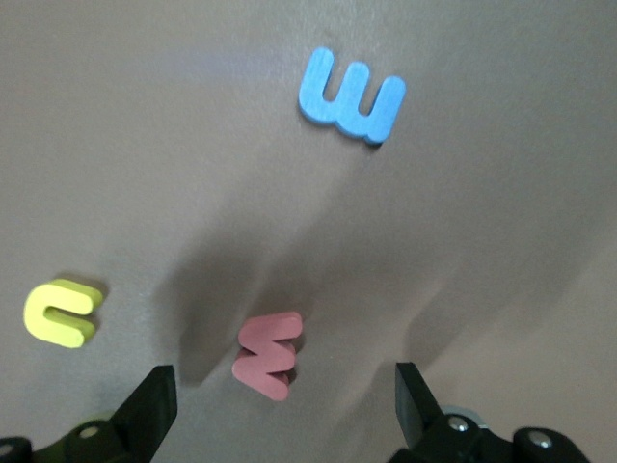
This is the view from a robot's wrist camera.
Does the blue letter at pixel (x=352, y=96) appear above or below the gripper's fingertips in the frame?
Above

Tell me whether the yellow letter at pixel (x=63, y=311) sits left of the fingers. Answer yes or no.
Yes

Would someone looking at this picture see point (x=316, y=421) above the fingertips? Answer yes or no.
No

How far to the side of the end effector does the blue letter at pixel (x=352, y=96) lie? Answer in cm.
right: 2.6

